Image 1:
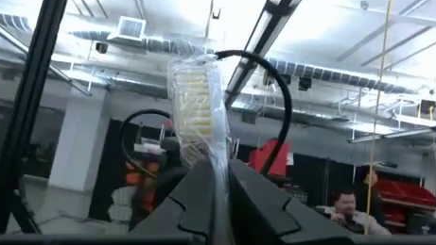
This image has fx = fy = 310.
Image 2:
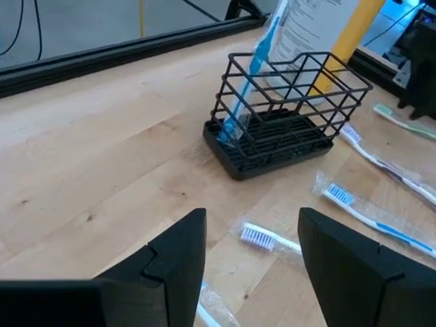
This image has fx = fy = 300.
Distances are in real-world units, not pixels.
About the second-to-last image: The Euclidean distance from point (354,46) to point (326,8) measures 0.85m.
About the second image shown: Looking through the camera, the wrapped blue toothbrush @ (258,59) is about 0.28m away.
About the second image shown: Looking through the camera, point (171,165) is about 0.29m away.
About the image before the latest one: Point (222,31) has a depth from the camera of 3.66m.
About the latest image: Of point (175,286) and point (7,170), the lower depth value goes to point (175,286).
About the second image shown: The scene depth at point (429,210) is 0.36m.
